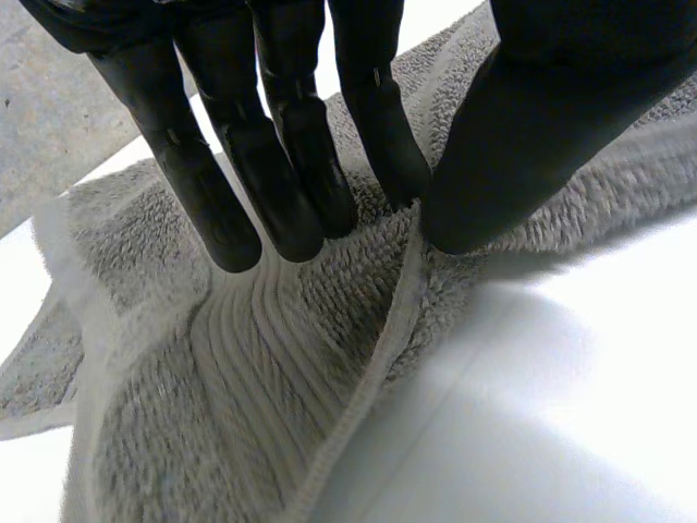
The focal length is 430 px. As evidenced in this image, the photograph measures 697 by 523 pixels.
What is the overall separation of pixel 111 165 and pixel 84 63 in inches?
4.60

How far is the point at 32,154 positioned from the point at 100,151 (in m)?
0.069

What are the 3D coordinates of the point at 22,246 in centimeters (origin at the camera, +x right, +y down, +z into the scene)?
(-32.1, -1.8, 41.6)

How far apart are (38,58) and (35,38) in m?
0.019

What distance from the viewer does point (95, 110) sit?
1.647 ft

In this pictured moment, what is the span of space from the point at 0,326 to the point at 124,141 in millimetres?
297

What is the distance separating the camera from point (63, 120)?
0.484m

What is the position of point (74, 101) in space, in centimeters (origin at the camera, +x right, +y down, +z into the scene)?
(-31.6, -18.8, 48.7)

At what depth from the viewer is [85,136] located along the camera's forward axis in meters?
0.502

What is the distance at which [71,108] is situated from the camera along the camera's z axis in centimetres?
48.6

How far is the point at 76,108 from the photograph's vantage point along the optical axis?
490mm

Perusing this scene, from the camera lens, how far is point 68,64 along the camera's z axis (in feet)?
1.559

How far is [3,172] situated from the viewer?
0.460 meters

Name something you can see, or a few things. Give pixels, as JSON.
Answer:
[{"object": "towel", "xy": [252, 361]}]

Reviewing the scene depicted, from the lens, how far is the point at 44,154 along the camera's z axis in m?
0.479
